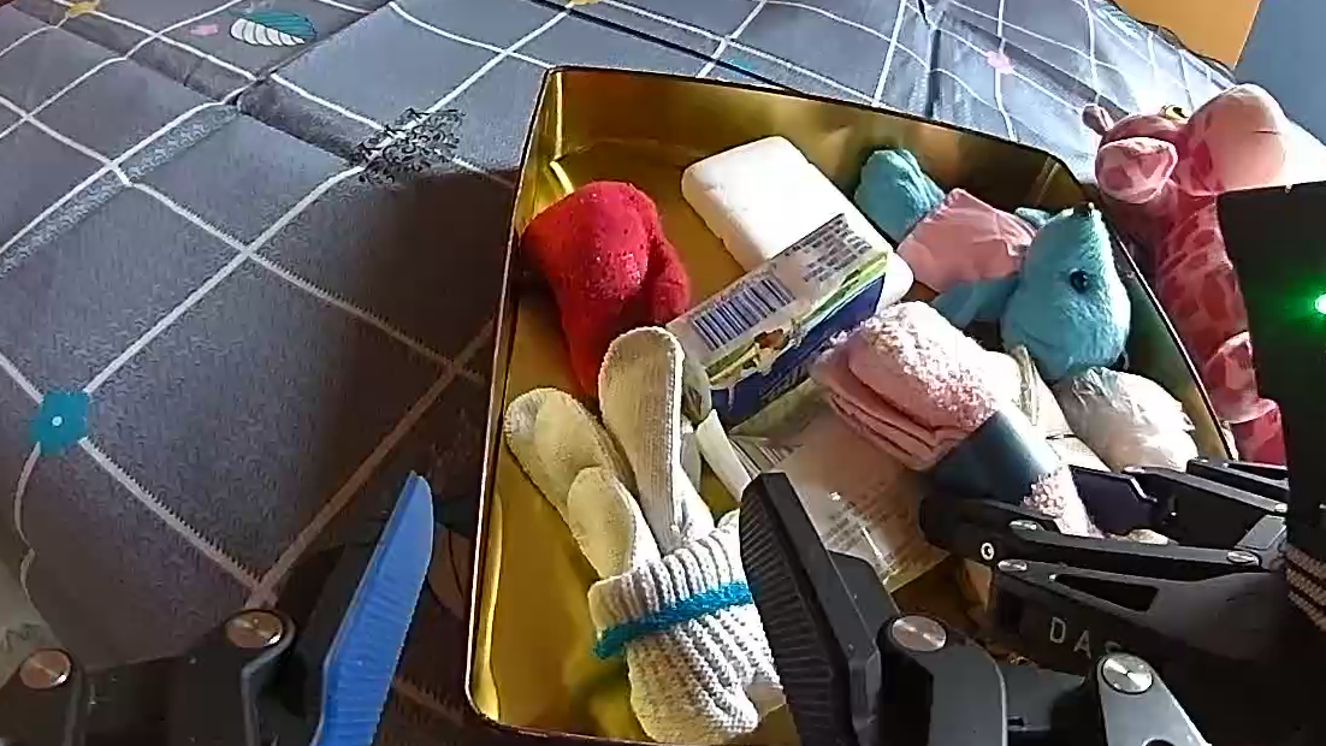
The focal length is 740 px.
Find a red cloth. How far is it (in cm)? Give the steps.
Pixel: (598, 248)
Edges: (557, 307), (674, 251)
Apparent size = √((674 − 557)² + (307 − 251)²) = 130 px
Physical size ≈ 4.9 cm
Distance from the camera = focal length × physical size ÷ apparent size = 740 × 4.9 ÷ 130 = 27.9 cm
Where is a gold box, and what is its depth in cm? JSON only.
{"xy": [638, 128], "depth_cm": 34.3}
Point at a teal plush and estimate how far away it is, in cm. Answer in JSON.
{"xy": [892, 194], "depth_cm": 32.4}
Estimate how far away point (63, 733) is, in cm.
5.3
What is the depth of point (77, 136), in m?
0.319
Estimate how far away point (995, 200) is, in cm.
34.9
